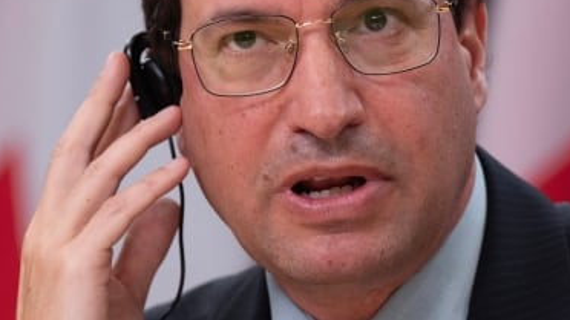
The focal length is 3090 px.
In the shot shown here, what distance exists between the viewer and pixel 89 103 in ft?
15.1

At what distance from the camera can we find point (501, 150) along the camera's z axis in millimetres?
6766

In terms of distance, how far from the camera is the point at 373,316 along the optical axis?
4.35 meters

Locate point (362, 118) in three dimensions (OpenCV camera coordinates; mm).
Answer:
(101, -54, 4018)

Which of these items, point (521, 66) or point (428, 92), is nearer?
point (428, 92)

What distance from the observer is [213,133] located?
4.26 m

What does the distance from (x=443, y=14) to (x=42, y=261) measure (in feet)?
2.18

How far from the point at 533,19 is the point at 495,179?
2.17 m

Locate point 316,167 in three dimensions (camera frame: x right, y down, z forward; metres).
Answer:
(0.04, 0.01, 4.00)

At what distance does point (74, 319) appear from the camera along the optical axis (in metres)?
4.28

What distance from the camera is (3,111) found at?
7279 millimetres

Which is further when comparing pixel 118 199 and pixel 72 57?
pixel 72 57

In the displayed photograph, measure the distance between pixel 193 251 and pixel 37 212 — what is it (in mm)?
2548

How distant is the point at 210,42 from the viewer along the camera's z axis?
4.26m

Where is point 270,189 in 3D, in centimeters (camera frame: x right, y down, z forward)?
(-2, 4, 411)

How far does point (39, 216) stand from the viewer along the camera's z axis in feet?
14.6

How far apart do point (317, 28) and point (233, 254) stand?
308 cm

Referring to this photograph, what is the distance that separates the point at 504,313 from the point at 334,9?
20.3 inches

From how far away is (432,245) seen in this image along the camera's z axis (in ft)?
14.3

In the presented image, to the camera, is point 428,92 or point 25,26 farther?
point 25,26

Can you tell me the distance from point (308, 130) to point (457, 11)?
1.82 feet
